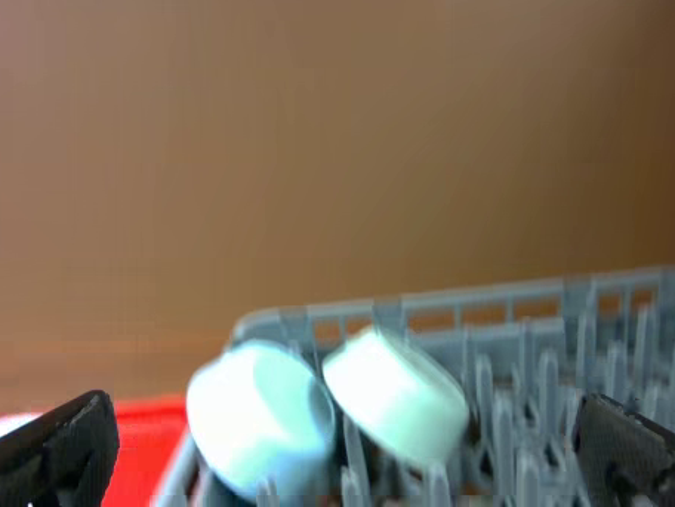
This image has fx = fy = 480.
How far are the tips of the gripper jaws from the cup at (259, 409)?
0.252 m
